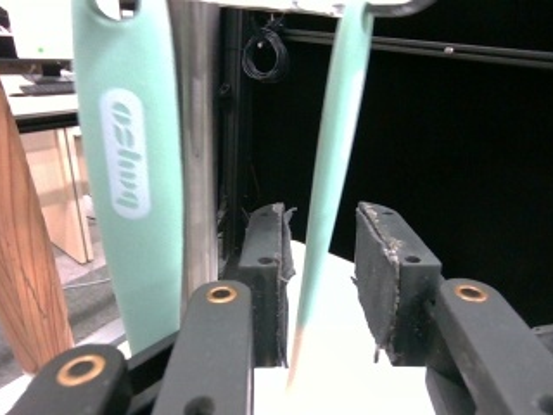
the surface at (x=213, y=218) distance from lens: 136 mm
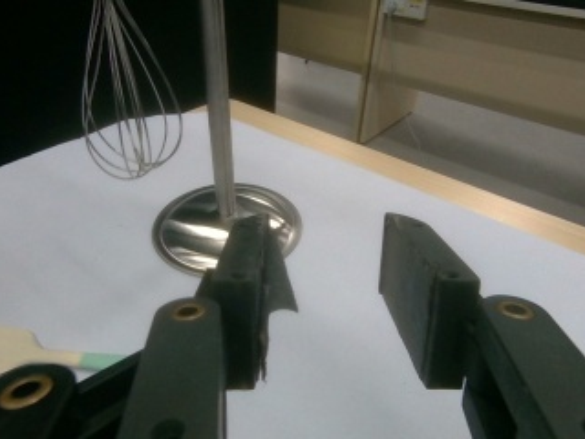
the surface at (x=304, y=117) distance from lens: 2172 mm
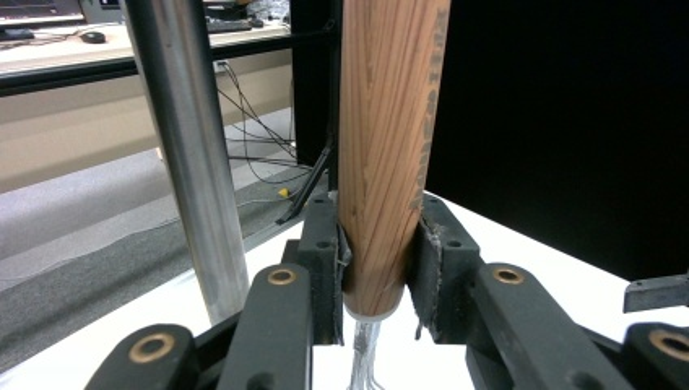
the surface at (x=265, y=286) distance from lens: 68 mm
